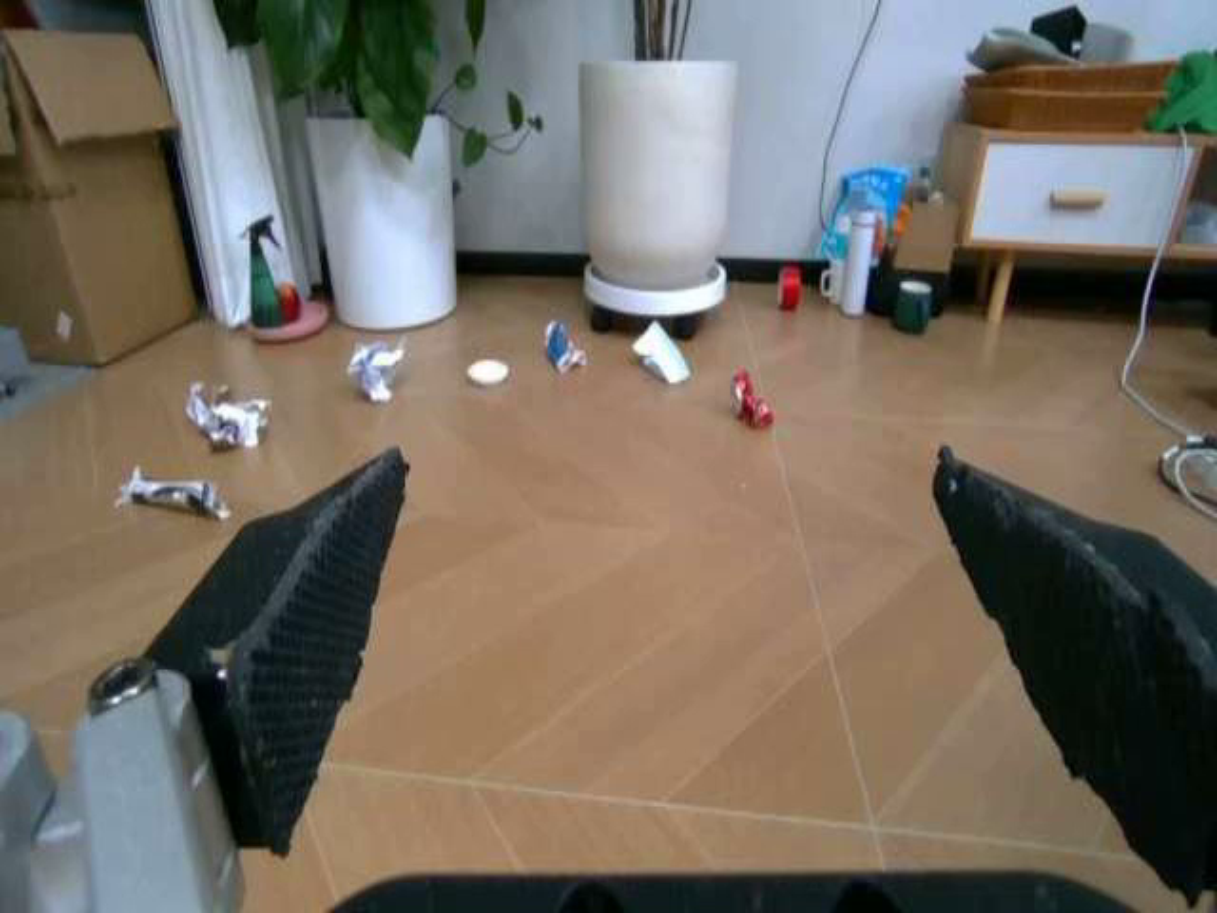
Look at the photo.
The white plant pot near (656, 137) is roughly 37.1 centimeters across.
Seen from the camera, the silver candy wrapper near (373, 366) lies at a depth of 133.6 centimeters.
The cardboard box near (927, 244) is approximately 13.0 centimeters in width.
